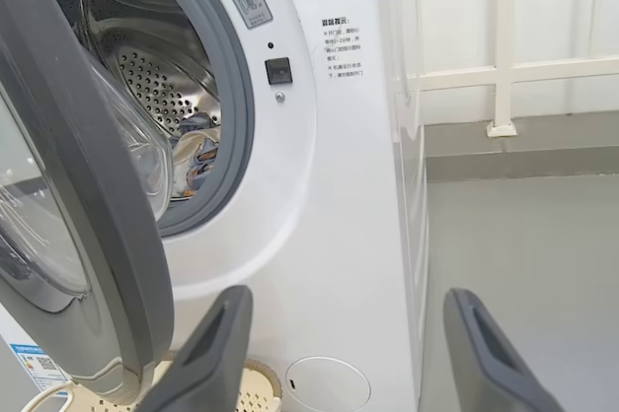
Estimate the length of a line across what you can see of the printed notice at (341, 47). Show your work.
True size: about 4.6 cm
Endpoints: (339, 16), (344, 77)
Apparent size = sqrt((344 - 339)^2 + (77 - 16)^2) = 61 px
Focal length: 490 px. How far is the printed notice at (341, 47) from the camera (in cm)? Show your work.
Depth = focal length * true size / apparent size = 490 * 4.6 / 61 = 37.0 cm
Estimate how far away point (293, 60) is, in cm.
41.3
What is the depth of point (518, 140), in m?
1.196
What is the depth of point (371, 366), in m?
0.564
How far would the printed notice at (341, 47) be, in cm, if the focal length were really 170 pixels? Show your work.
Depth = focal length * true size / apparent size = 170 * 4.6 / 61 = 12.8 cm
